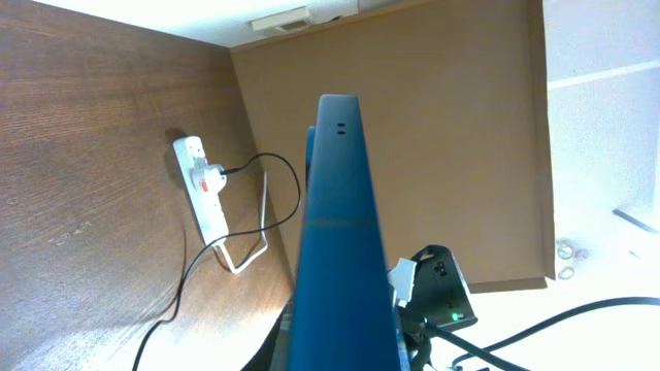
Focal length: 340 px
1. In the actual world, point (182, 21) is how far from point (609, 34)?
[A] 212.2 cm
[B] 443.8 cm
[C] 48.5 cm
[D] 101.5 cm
[A] 212.2 cm
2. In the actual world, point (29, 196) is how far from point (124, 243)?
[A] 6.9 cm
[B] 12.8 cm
[B] 12.8 cm
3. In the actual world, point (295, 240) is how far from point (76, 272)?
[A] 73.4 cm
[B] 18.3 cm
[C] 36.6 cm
[A] 73.4 cm
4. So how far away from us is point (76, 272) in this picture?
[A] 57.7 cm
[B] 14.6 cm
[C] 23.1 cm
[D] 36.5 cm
[D] 36.5 cm
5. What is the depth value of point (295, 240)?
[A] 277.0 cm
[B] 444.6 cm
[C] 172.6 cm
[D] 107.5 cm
[D] 107.5 cm
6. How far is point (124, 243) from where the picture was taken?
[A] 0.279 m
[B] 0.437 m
[B] 0.437 m
